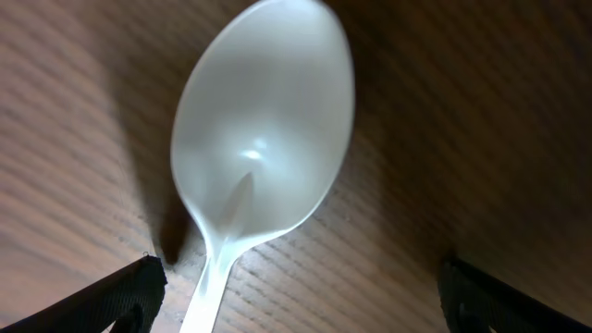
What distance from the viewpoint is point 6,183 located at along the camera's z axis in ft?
0.29

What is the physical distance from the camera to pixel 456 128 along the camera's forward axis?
0.243 feet

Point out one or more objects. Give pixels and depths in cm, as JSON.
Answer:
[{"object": "loose white spoon", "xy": [264, 139], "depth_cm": 7.1}]

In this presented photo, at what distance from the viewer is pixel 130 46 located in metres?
0.07

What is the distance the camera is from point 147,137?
0.258 feet

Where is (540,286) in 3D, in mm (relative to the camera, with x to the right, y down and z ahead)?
(80, 39, 98)

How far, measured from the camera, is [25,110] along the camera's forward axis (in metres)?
0.08

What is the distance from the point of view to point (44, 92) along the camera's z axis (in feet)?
0.24

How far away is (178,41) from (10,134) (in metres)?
0.06

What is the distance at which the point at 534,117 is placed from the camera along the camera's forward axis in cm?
7.2

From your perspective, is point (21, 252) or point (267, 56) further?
point (21, 252)

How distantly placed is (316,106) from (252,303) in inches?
3.04

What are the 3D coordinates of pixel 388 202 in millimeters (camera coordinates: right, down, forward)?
(26, 10, 85)

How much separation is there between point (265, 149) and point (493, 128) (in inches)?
2.22

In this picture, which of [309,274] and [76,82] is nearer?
[76,82]

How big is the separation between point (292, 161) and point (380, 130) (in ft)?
0.08

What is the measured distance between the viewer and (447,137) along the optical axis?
7.5 centimetres
